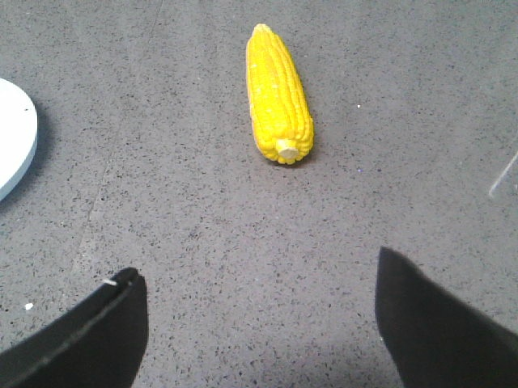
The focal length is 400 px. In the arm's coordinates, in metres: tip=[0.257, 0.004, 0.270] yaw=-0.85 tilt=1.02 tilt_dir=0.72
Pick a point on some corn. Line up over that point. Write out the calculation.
Corn: at (279, 112)
Spot straight below the gripper: below the picture
Gap right in the picture ≈ 0.014 m
Gap up in the picture ≈ 0.196 m
Picture right, in the arm's axes = (cos(yaw), sin(yaw)) = (cos(-0.85), sin(-0.85)) = (0.660, -0.751)
Picture up, in the arm's axes = (-sin(yaw), cos(yaw)) = (0.751, 0.660)
Move = gap right × picture right + gap up × picture up = 0.014 × (0.660, -0.751) + 0.196 × (0.751, 0.660) = (0.156, 0.119) m
New position = tip + move = (0.257, 0.004) + (0.156, 0.119) = (0.413, 0.123) m
Distance to move = √(0.156² + 0.119²) = 0.196 m
Lined up to begin with (within 0.02 m)? 0.196 ≥ 0.02, so no
